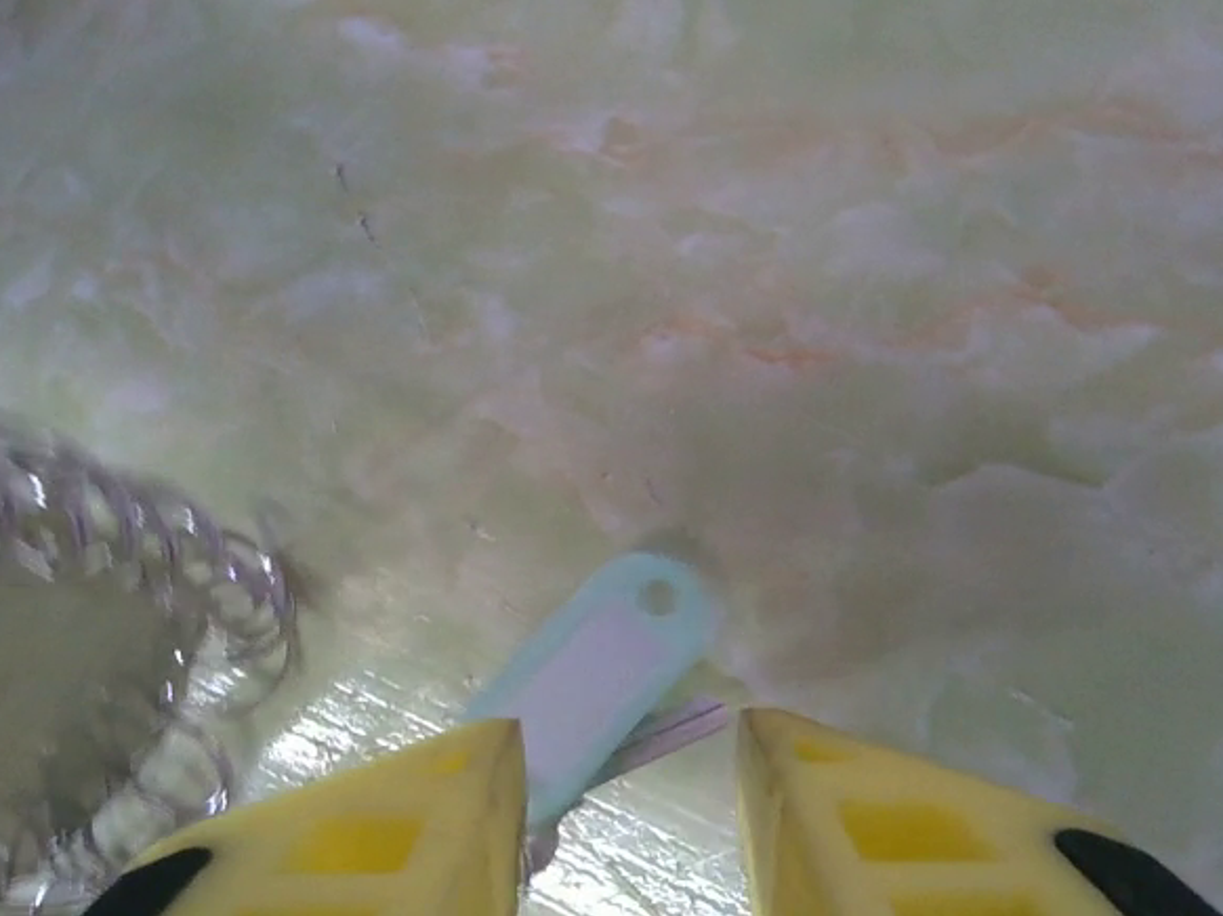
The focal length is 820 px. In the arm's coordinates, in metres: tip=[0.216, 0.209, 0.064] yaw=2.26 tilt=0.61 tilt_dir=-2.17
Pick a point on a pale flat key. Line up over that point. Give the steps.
Pale flat key: pixel (597, 673)
Going straight down, the gripper lands at: (686, 683)
Offset right in the picture ≈ -0.014 m
Offset up in the picture ≈ 0.003 m
Picture right, in the arm's axes = (cos(yaw), sin(yaw)) = (cos(2.26), sin(2.26)) = (-0.636, 0.772)
Picture up, in the arm's axes = (-sin(yaw), cos(yaw)) = (-0.772, -0.636)
Move = offset right × picture right + offset up × picture up = -0.014 × (-0.636, 0.772) + 0.003 × (-0.772, -0.636) = (0.007, -0.013) m
Target = tip + move = (0.216, 0.209) + (0.007, -0.013) = (0.223, 0.196) m
Distance to move = √(0.007² + (-0.013)²) = 0.015 m
Lined up before moving (within 0.02 m)? 0.015 < 0.02, so yes
